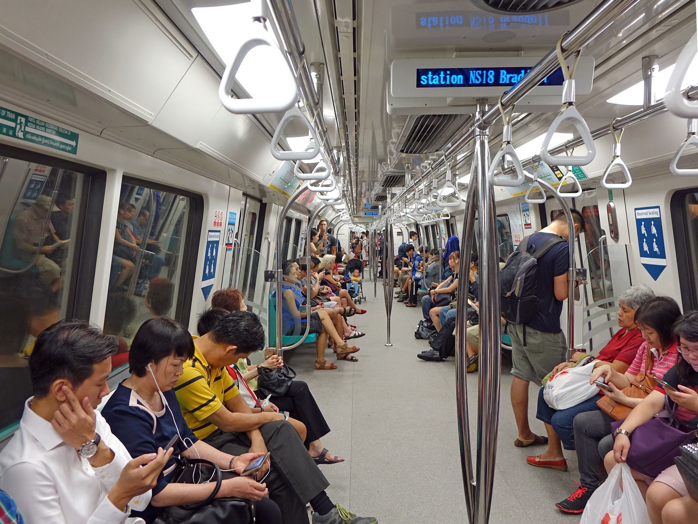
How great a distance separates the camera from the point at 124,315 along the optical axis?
3.42 metres

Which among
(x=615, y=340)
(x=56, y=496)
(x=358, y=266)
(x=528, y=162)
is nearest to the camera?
(x=56, y=496)

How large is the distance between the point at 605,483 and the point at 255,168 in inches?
156

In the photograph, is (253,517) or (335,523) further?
(335,523)

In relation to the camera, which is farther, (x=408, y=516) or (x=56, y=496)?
(x=408, y=516)

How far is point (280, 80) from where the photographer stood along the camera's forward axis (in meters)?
2.90

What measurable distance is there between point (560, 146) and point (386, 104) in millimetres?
1418

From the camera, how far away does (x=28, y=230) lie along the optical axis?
7.80ft

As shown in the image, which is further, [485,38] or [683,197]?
[683,197]

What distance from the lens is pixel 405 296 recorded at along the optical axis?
12.5 m

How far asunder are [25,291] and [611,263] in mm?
4887

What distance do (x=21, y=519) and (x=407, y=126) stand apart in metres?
3.14

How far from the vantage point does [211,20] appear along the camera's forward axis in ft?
7.05

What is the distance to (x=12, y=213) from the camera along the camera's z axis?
2.23 metres

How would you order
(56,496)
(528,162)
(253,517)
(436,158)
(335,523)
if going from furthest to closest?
(436,158) → (528,162) → (335,523) → (253,517) → (56,496)

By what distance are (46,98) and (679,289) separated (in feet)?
15.2

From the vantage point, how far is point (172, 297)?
428cm

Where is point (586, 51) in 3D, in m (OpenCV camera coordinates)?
(1.29, -1.14, 2.34)

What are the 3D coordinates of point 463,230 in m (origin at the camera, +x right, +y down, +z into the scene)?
(0.53, -0.14, 2.01)

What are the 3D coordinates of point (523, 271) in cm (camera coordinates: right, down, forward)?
(135, 7, 335)

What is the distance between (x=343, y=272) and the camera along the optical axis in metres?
12.6

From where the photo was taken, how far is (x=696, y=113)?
35.2 inches

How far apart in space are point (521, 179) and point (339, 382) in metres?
4.00
